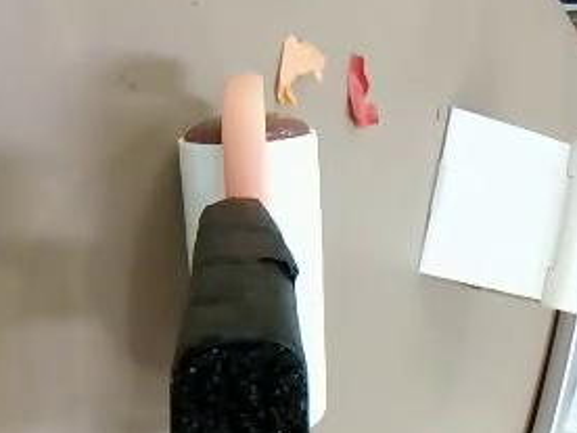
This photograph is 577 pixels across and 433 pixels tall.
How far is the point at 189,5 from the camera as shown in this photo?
252 millimetres

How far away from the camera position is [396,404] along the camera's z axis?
1.519ft

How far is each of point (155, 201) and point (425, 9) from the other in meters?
0.226

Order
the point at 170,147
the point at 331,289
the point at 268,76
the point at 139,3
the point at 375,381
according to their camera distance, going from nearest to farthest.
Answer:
the point at 139,3
the point at 170,147
the point at 268,76
the point at 331,289
the point at 375,381

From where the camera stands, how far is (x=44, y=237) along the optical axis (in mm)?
215

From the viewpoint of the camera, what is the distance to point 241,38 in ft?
0.911

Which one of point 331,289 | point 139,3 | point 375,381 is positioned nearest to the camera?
point 139,3

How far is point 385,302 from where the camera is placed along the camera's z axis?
1.385 feet

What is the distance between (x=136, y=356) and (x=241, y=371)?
17.4cm

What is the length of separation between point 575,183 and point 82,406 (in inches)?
13.53

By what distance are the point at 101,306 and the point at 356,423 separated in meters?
0.224

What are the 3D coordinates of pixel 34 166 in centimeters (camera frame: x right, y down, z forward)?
(-7.2, -1.5, 20.8)

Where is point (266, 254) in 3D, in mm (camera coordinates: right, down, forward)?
(-3, 6, 123)

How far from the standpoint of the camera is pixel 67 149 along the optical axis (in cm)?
21.8

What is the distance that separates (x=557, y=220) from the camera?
46.3cm

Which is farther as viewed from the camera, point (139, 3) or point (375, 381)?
point (375, 381)

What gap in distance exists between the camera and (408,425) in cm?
48.7

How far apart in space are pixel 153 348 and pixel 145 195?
56 millimetres

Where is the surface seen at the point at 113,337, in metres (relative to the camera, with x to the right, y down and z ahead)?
(-0.058, 0.040, 0.245)

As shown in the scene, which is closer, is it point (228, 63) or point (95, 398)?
point (95, 398)

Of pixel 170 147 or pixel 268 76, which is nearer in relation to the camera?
pixel 170 147

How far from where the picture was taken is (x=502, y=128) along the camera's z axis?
461mm

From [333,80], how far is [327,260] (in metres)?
0.084
